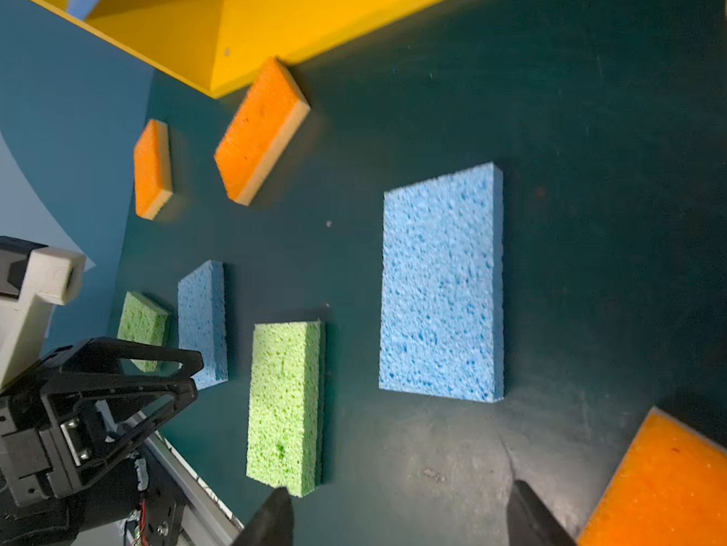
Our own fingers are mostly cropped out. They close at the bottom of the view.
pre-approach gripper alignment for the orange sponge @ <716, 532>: 12 centimeters right; 4 centimeters down
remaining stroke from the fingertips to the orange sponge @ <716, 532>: 2 centimeters
